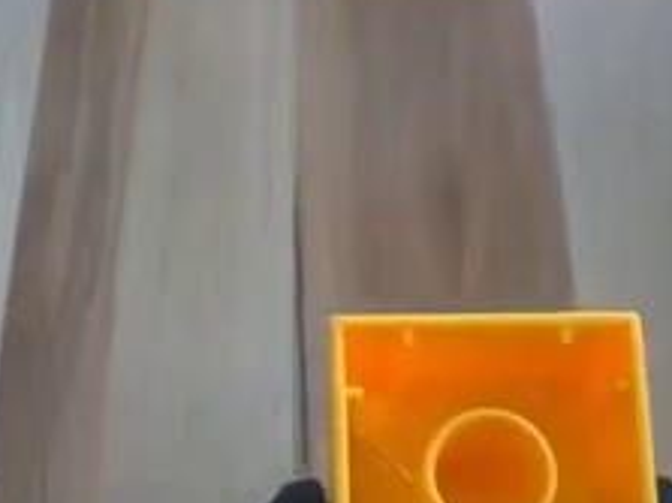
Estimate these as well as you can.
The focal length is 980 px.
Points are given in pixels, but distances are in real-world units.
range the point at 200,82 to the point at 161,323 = 5 cm
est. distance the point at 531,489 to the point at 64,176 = 10 cm
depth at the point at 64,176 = 17 cm
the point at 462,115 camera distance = 17 cm
